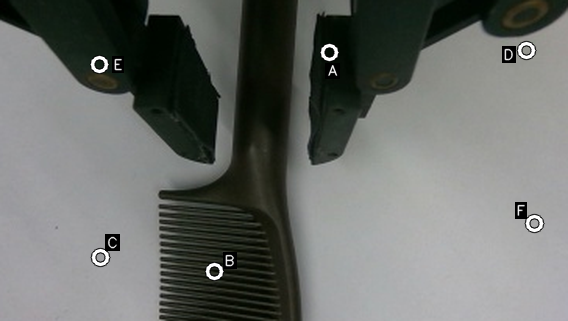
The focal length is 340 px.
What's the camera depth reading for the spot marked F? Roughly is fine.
112 mm

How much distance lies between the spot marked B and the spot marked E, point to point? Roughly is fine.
64 mm

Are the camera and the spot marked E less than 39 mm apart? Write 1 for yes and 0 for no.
0

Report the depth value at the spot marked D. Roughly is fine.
114 mm

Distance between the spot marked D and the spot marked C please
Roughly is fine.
171 mm

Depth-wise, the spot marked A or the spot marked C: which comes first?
The spot marked A

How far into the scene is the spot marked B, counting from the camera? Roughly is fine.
99 mm

